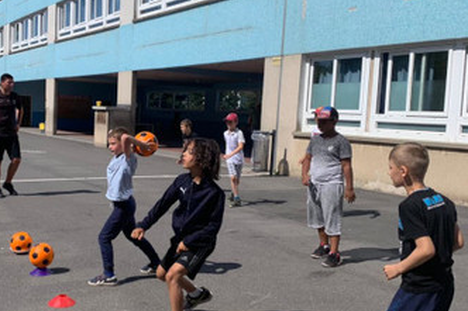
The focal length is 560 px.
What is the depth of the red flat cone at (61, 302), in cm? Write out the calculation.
Endpoints: (47, 303), (75, 303)
Real size ≈ 23.5 cm
Size in the image = 75 - 47 = 28 px
Distance = focal length × real size / size in the image = 560 × 23.5 / 28 = 470.0 cm
